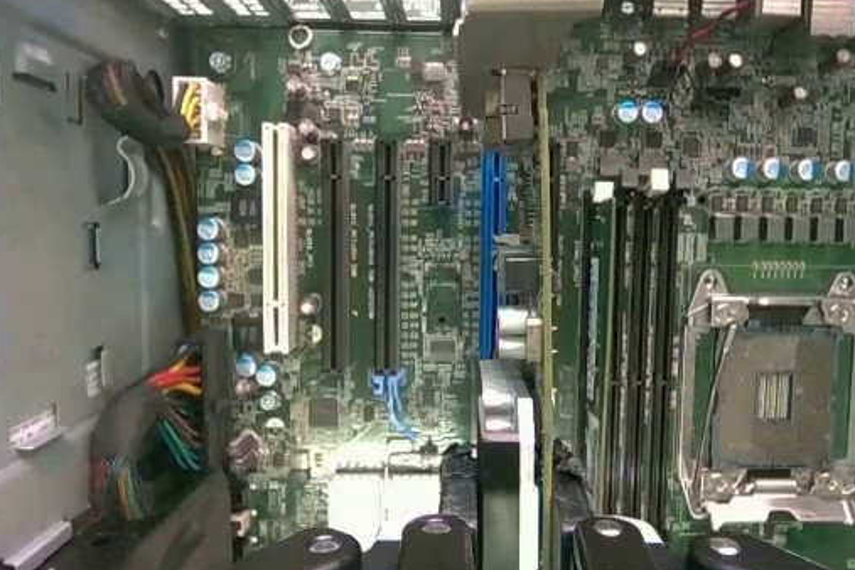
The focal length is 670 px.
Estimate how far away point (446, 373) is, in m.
0.27
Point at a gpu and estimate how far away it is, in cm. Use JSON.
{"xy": [508, 440], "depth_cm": 13.3}
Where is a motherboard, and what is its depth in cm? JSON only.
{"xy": [395, 247], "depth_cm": 25.9}
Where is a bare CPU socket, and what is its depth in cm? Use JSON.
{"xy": [774, 392], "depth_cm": 26.9}
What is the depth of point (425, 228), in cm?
26.0
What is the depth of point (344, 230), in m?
0.26
